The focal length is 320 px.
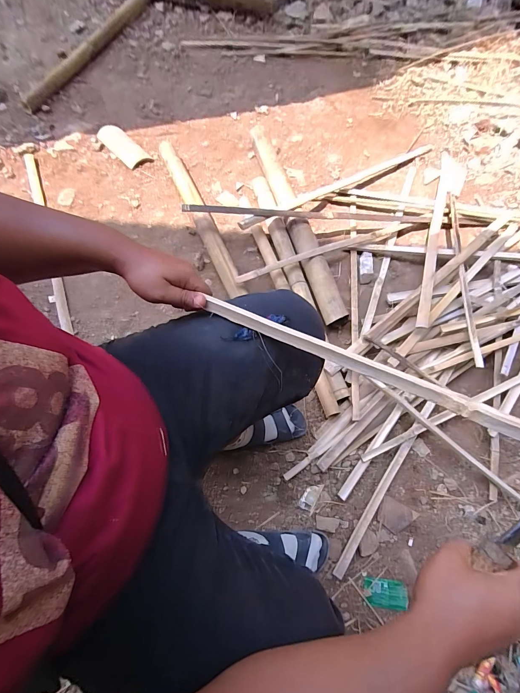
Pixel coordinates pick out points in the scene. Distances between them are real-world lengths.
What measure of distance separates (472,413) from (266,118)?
1.406 meters

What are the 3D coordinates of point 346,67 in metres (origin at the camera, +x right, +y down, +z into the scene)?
(0.395, -1.198, 1.578)

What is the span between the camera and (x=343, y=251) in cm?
104.3

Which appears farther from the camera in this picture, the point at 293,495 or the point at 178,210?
the point at 178,210

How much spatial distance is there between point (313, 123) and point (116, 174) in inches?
30.23

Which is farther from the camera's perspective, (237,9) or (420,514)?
(237,9)

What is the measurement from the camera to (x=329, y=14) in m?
1.664

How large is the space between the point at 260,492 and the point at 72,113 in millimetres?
1546

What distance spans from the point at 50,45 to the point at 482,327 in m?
2.062

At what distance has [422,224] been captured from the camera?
110.9 centimetres

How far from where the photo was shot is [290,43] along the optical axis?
5.317ft

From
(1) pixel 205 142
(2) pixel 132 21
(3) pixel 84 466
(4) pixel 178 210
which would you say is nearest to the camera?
(3) pixel 84 466

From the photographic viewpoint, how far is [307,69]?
1573 mm

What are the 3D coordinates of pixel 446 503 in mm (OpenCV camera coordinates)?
(481, 410, 743)

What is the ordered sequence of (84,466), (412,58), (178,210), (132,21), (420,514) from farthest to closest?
(132,21) > (412,58) > (178,210) > (420,514) > (84,466)

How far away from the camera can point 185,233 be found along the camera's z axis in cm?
108.0

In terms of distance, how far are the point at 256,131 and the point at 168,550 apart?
51.24 inches

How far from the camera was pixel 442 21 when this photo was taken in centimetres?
168.0

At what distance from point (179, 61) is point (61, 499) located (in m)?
1.808

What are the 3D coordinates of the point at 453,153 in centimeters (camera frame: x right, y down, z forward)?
(75.1, -71.7, 130.4)

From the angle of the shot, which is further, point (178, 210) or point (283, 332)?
point (178, 210)

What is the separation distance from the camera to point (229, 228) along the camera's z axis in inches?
43.47

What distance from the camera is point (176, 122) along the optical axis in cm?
131.7
